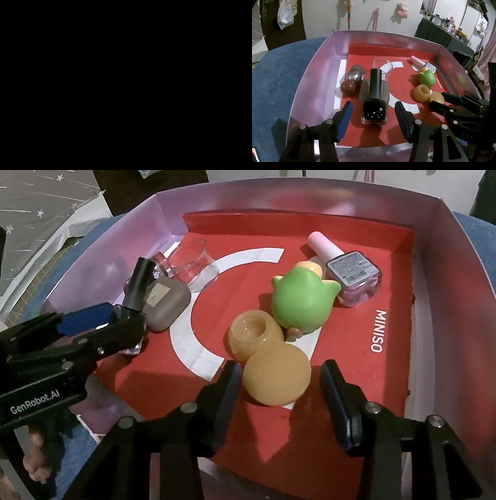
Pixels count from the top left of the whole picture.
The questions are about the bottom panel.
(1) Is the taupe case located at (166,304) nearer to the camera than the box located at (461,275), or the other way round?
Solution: the box
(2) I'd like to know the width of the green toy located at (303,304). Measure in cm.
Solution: 4.5 cm
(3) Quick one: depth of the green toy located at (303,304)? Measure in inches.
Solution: 5.2 in
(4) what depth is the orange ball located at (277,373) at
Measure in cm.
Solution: 11.1 cm
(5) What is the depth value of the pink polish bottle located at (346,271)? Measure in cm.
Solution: 15.1 cm
